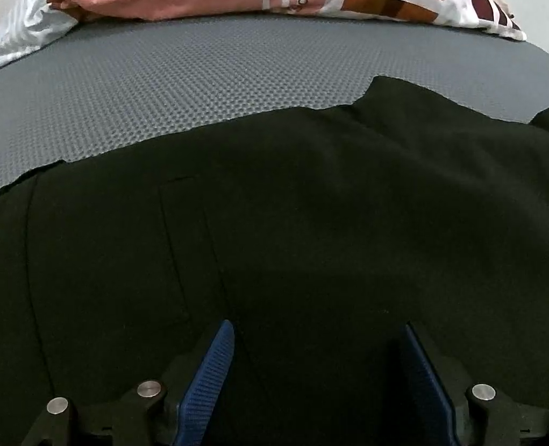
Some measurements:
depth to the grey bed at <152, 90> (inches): 9.1
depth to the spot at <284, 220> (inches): 5.4
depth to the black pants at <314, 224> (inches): 5.4
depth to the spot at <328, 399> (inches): 4.0
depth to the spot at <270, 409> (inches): 3.9
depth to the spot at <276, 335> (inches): 4.5
